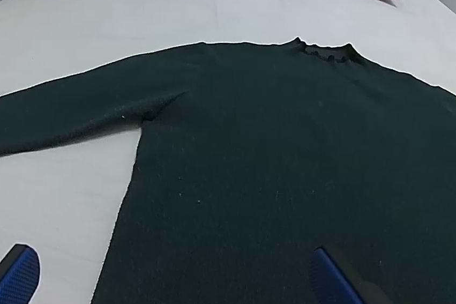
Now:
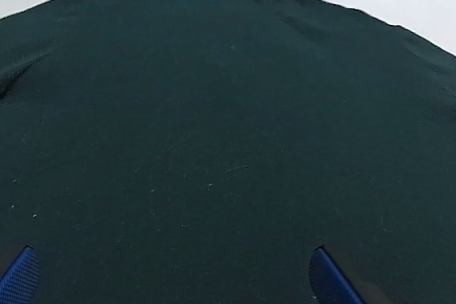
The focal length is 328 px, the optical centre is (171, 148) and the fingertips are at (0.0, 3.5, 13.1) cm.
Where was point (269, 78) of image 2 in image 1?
[346, 124]
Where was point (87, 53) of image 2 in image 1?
[218, 94]
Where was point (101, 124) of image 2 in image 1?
[239, 145]
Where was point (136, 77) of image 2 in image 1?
[258, 116]
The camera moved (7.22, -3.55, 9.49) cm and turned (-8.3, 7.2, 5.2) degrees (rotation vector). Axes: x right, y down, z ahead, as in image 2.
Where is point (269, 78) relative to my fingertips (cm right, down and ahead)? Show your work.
Same point in image 1: (346, 124)
Lens distortion: too large to triangulate
Estimated depth ≈ 25.4 cm
Right of the camera ≈ 7.9 cm
Down from the camera ≈ -5.7 cm
Offset = (right, down, depth) − fingertips = (7.9, -5.7, 25.4) − (0.0, 3.5, 13.1) = (7.9, -9.2, 12.3) cm
If I closed now, would that point be between the fingertips? no
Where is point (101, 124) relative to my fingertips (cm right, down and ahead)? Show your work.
Same point in image 1: (239, 145)
Lens distortion: small
Corrected for the turn = (239, 145) rotated by (8.3, -7.2, -5.2) degrees = (195, 93)
Disparity in x = 195 − 101 = 94 px
Pixels from centre = 195 − 171 = 24 px
Depth = (focal length × move right − pixels from centre × move ahead) / disparity = (328 × 7.22 − 24 × 9.49) / 94 = (2368.16 − 227.76) / 94 = 2140.4 / 94 = 22.8 cm
Right of the camera = (x − centre x) × depth / focal length = (101 − 171) × 22.8 / 328 = -4.9 cm
Down from the camera = (y − centre y) × depth / focal length = (124 − 148) × 22.8 / 328 = -1.7 cm
Offset = (right, down, depth) − fingertips = (-4.9, -1.7, 22.8) − (0.0, 3.5, 13.1) = (-4.9, -5.2, 9.7) cm
If I closed now, would that point be between the fingertips? no
